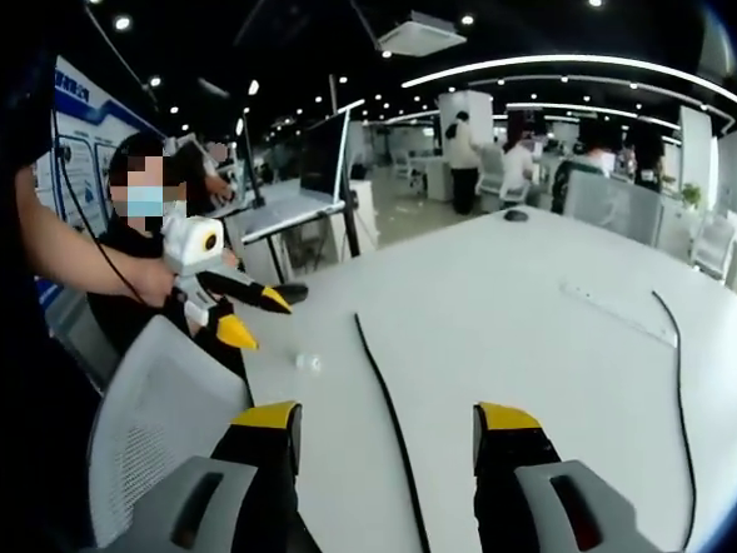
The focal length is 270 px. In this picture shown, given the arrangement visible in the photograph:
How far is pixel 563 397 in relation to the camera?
24.3 cm

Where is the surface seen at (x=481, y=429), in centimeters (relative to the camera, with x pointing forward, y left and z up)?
(8.2, -4.2, -5.8)

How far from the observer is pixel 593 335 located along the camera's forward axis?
314 millimetres

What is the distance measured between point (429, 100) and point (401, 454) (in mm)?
5885

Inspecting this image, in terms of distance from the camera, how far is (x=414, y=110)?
4655 millimetres

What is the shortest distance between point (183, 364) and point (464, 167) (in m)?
3.41

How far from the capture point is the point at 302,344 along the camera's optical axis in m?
0.42

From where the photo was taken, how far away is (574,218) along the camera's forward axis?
33.27 inches

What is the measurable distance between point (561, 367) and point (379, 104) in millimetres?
5631

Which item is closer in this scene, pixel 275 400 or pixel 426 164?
pixel 275 400

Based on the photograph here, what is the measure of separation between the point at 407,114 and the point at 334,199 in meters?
5.22

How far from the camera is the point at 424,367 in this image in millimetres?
344

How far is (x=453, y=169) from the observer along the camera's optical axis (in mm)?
3113

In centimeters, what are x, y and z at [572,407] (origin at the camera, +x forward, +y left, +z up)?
(22.4, -25.0, -16.2)

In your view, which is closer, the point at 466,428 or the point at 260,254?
the point at 466,428

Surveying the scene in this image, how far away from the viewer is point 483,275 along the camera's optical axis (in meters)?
0.54

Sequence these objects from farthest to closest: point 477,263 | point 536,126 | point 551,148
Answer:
point 551,148, point 536,126, point 477,263

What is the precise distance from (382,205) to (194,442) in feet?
13.62

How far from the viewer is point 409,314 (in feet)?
1.50

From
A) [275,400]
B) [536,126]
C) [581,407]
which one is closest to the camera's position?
[581,407]

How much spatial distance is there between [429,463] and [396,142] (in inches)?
217.44

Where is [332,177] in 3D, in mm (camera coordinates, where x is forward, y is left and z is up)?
(631, 93, 251)

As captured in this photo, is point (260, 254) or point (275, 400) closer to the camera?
point (275, 400)
